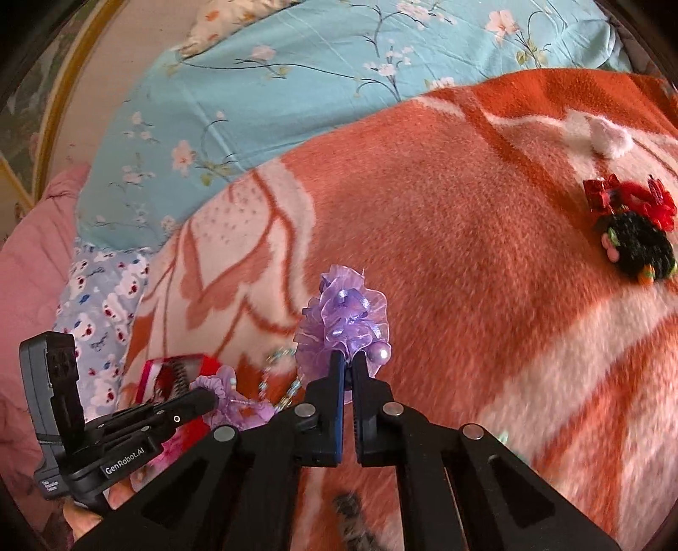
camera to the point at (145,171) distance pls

About 14.3 inches from the camera.

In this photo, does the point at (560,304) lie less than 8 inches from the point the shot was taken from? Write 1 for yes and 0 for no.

1

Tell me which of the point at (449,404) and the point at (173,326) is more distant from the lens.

The farther one is the point at (173,326).

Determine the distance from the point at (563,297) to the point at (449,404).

The distance is about 4.0 inches.

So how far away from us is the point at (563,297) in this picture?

Somewhere near 4.9 inches.

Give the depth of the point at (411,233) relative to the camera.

Approximately 8.9 inches.

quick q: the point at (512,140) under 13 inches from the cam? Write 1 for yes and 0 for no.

1

